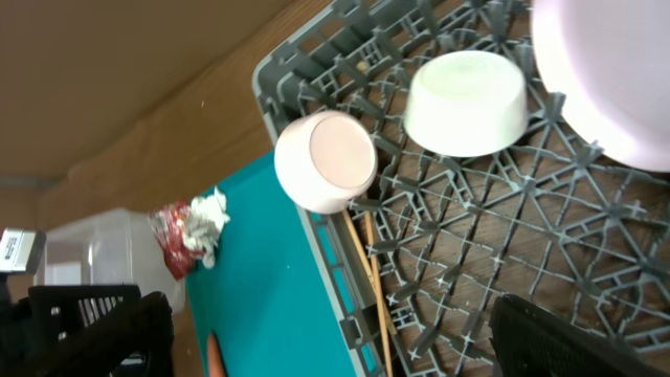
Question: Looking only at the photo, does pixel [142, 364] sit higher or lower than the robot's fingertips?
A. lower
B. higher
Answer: A

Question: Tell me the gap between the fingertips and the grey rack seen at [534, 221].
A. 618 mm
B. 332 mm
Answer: B

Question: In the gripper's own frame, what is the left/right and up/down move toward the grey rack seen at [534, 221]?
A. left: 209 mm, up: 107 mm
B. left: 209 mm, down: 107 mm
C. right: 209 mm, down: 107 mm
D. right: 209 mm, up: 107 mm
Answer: C

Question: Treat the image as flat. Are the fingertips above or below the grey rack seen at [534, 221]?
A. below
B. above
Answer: A

